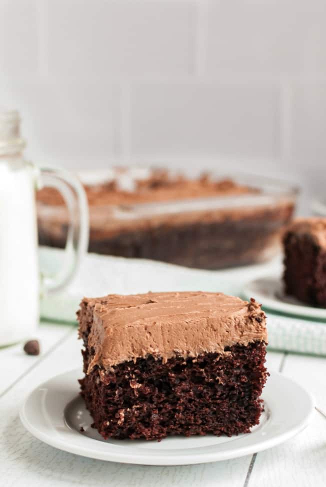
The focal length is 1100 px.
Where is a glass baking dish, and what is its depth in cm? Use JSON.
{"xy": [177, 216], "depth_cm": 105.6}
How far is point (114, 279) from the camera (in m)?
0.963
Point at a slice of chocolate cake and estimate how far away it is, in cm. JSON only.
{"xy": [172, 364], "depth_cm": 64.2}
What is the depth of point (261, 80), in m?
1.408
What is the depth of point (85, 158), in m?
1.457
